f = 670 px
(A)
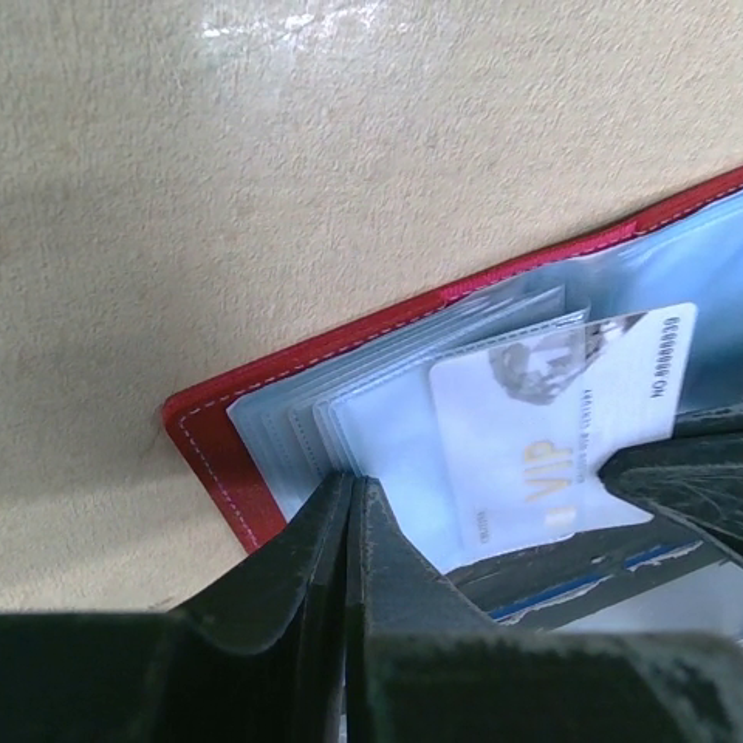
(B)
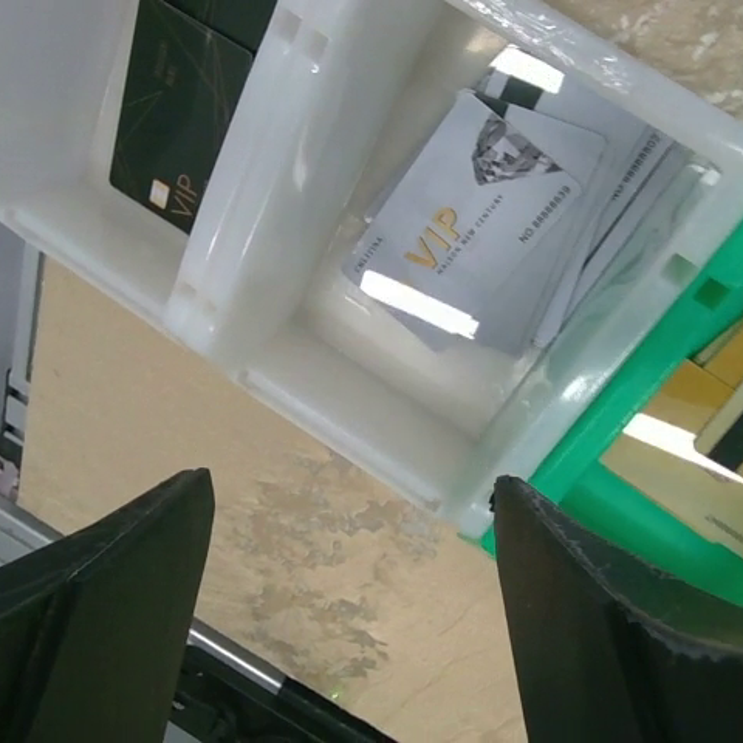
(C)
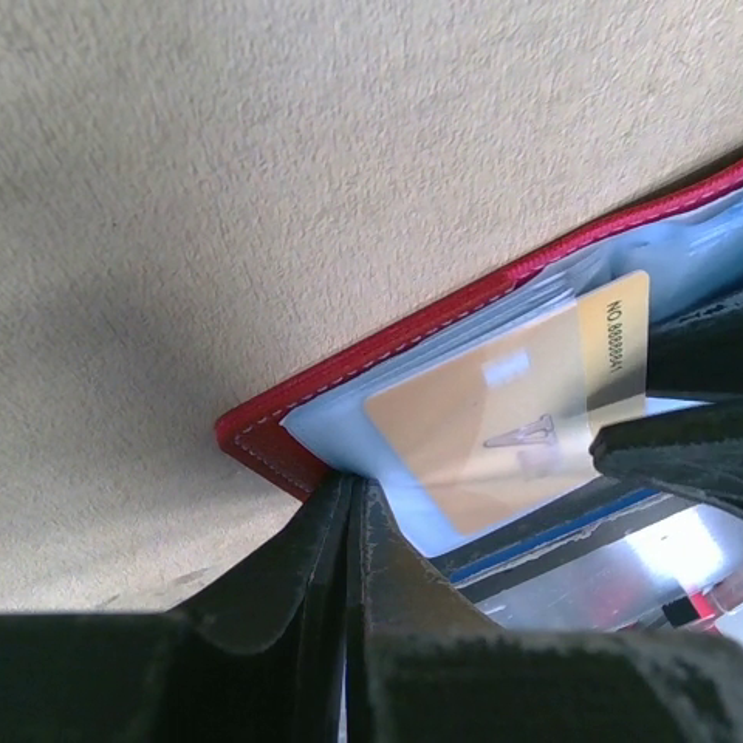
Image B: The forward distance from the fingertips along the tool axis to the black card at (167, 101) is 18.4 centimetres.
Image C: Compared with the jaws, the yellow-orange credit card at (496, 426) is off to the right.
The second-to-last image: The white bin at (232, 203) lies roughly 10.2 centimetres from the fingertips.
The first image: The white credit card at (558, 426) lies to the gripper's right.
